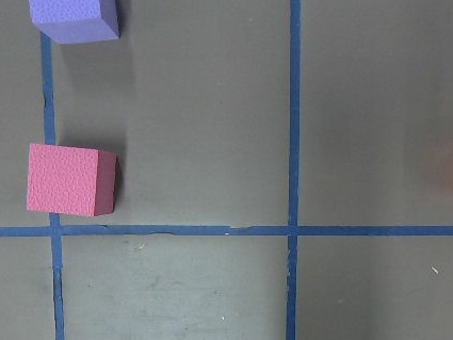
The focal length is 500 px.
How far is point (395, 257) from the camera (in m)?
0.515
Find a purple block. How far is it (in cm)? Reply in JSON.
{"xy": [69, 16], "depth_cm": 41.6}
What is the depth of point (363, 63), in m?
0.488
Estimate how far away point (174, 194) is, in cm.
50.1
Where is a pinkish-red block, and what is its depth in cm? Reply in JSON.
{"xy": [71, 179], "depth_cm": 43.9}
